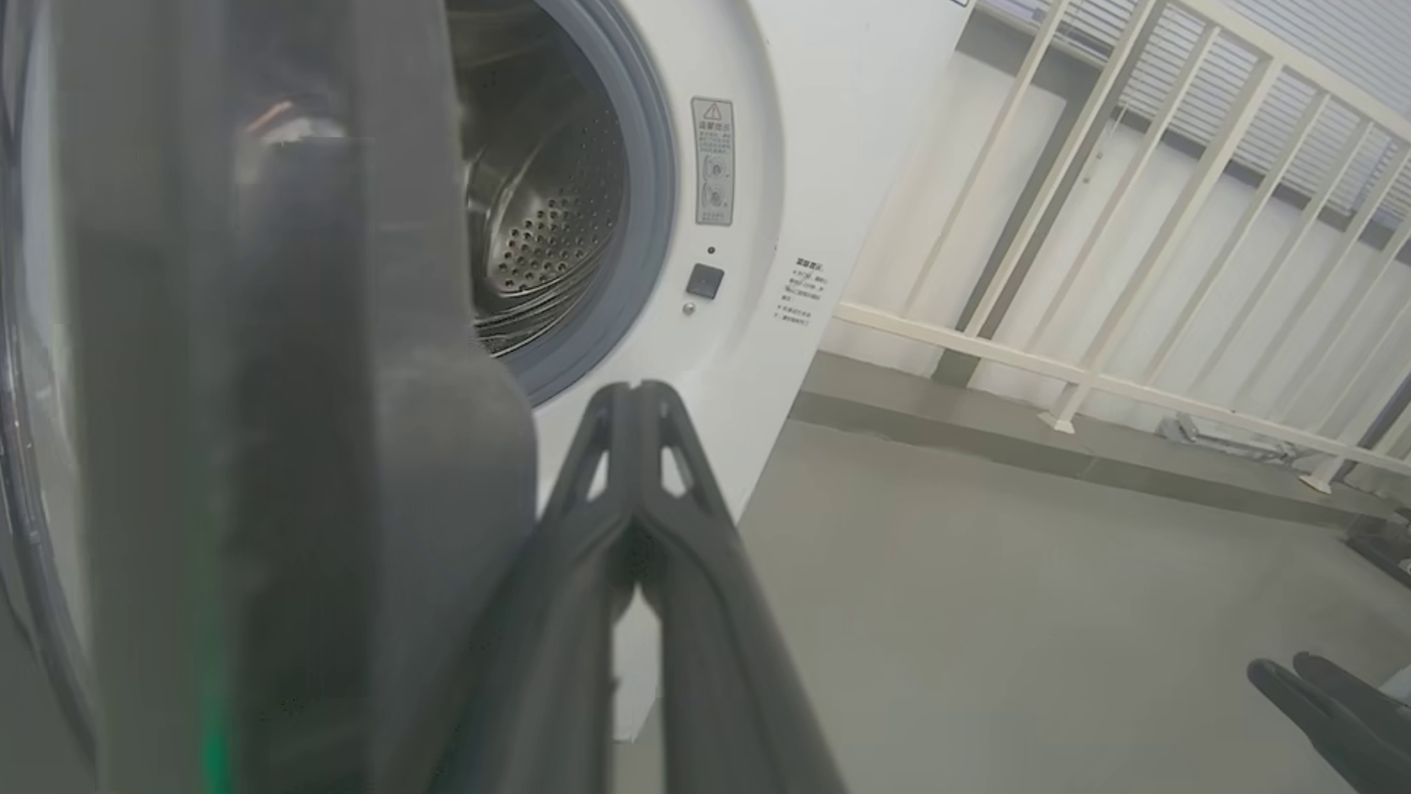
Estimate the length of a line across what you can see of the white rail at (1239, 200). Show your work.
True size ~ 86.6 cm
Opposite edges: (1138, 402), (1311, 58)
Size in pixels = sqrt((1311 - 1138)**2 + (402 - 58)**2) = 385 px
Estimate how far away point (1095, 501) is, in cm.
162.2
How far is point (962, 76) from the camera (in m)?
1.482
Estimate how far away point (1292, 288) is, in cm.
178.9
